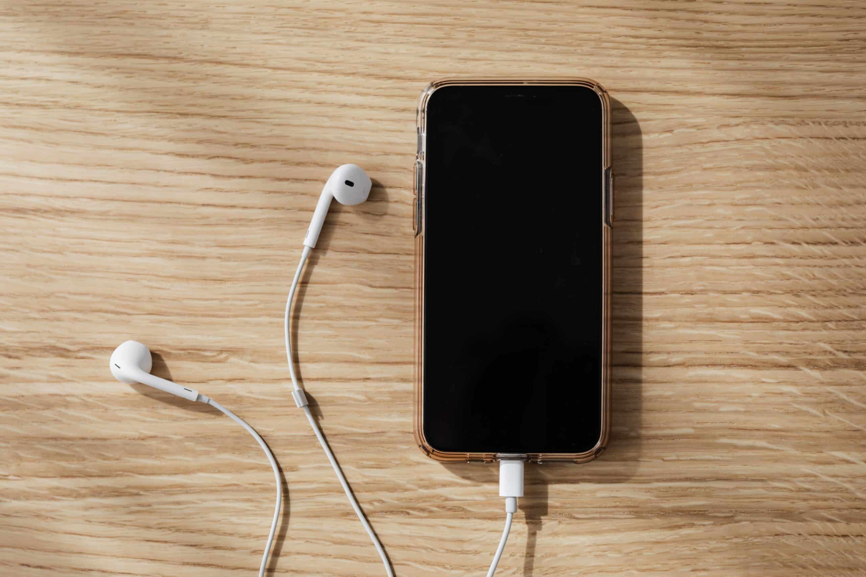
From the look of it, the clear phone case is 0.28 m from the camera.
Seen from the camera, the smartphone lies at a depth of 0.28 m.
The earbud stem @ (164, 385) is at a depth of 0.28 m.
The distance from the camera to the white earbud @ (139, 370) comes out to 0.28 m.
